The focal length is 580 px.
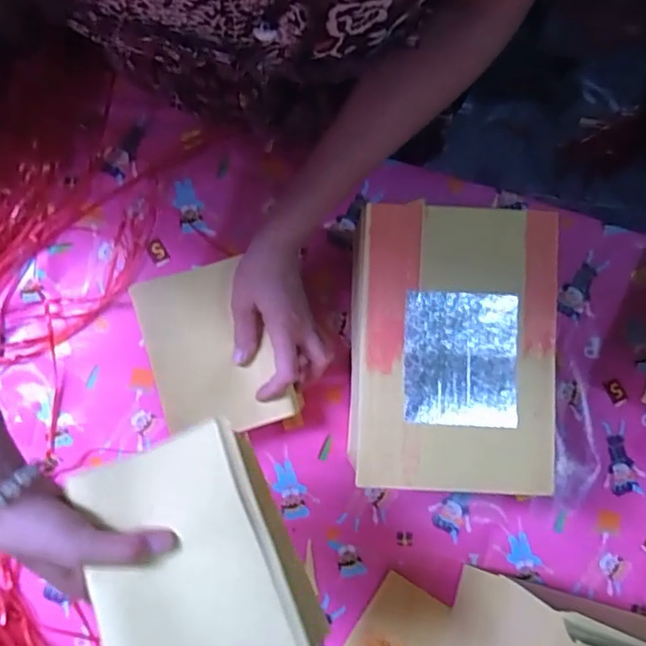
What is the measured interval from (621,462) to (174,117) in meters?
0.585

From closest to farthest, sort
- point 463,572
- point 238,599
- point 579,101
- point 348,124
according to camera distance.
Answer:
point 238,599, point 348,124, point 463,572, point 579,101

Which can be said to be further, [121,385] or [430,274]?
[121,385]

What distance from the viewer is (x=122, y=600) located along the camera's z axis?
352 mm

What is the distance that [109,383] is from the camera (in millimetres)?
589

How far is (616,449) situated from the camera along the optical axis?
60.9cm

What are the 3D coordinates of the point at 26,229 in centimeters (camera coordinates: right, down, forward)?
(-30.0, -9.3, 57.9)

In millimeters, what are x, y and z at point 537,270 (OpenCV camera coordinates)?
(172, -41, 484)

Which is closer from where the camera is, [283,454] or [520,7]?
[520,7]

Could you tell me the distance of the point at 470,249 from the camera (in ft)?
1.592

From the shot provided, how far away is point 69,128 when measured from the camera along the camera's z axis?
0.601m

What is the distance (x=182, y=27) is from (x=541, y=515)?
0.542 m

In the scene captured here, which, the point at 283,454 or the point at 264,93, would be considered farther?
the point at 283,454

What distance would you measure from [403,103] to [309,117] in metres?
0.103

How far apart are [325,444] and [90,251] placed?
0.314m

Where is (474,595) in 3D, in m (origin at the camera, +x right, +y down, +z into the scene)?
(0.145, 0.264, 0.561)

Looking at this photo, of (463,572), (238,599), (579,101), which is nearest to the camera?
(238,599)

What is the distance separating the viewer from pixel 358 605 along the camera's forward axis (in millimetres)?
576

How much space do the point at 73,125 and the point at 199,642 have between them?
1.677 feet

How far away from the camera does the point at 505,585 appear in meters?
0.517

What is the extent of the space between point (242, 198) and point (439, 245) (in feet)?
0.762

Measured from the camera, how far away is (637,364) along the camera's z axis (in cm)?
62.1

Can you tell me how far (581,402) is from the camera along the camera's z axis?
61.6cm
